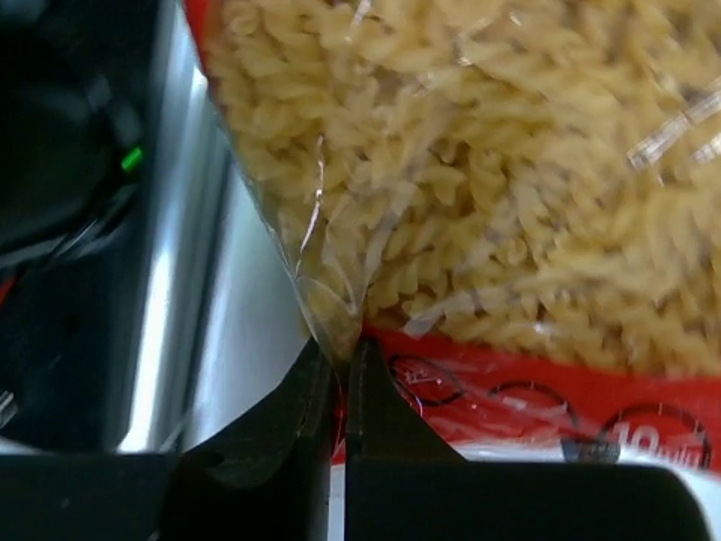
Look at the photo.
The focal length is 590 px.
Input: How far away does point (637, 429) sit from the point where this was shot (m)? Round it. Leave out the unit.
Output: 0.14
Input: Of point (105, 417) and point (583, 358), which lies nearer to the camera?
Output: point (583, 358)
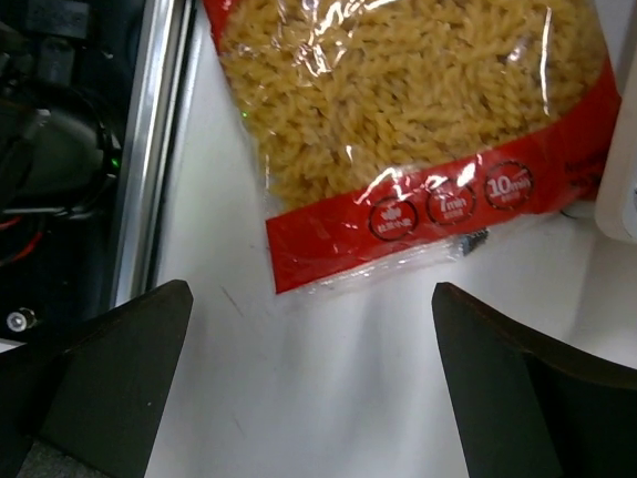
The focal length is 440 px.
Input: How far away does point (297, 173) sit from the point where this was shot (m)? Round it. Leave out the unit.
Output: 0.20
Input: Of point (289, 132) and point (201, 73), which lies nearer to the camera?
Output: point (289, 132)
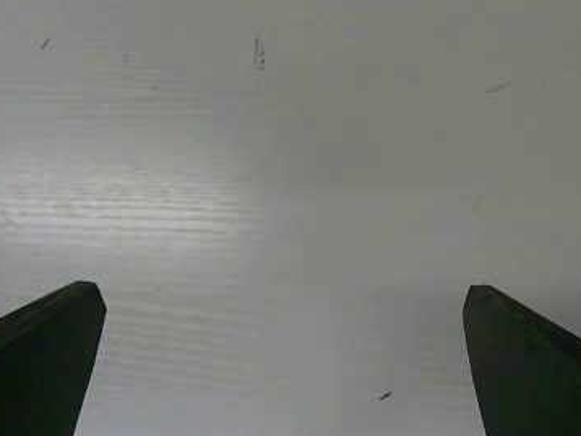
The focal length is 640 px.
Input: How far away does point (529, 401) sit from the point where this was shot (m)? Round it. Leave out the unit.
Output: 0.10
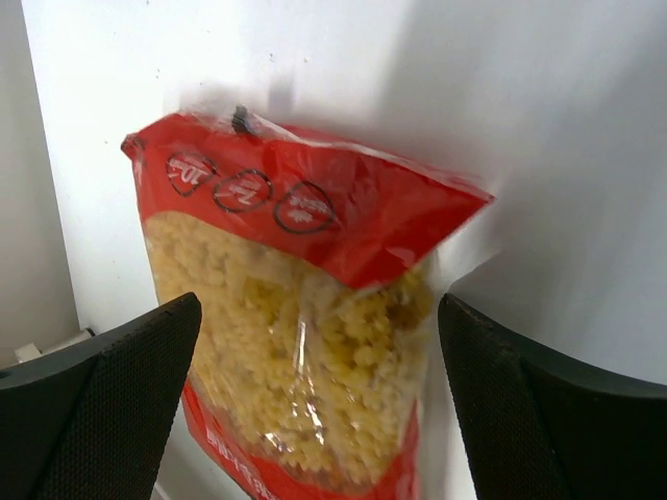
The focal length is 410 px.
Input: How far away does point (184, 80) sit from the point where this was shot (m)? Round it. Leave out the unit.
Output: 0.20
